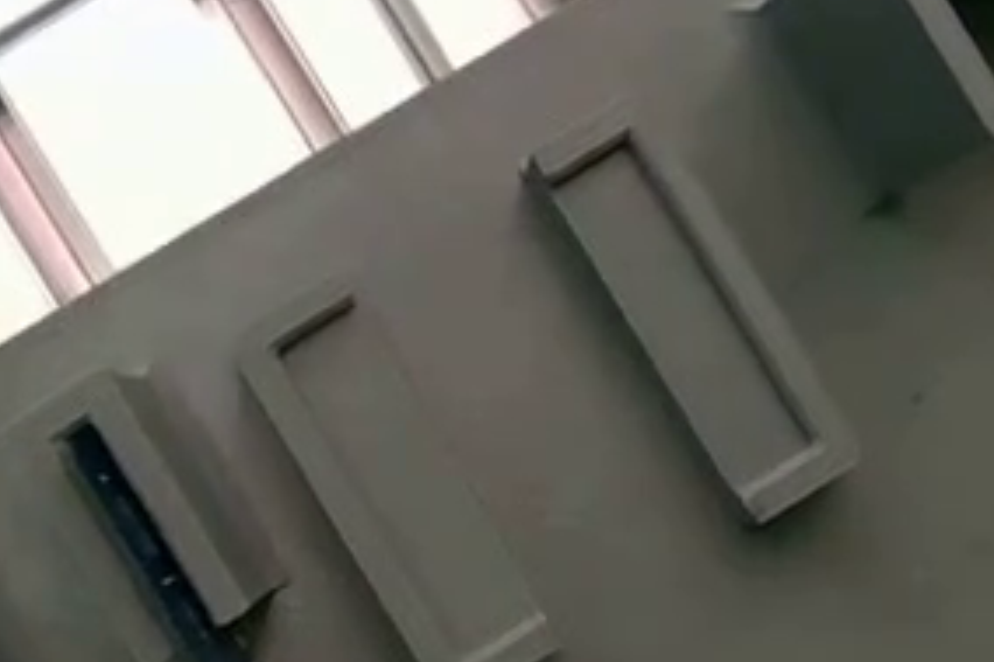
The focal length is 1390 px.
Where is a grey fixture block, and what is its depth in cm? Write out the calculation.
Pixel: (649, 229)
Edge pixels: (583, 131), (812, 492)
Size in pixels = √((812 − 583)² + (492 − 131)²) = 428 px
Physical size ≈ 5.6 cm
Distance = focal length × physical size ÷ size in pixels = 1390 × 5.6 ÷ 428 = 18.2 cm
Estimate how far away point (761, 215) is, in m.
0.196
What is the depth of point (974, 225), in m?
0.196
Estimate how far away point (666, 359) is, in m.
0.186
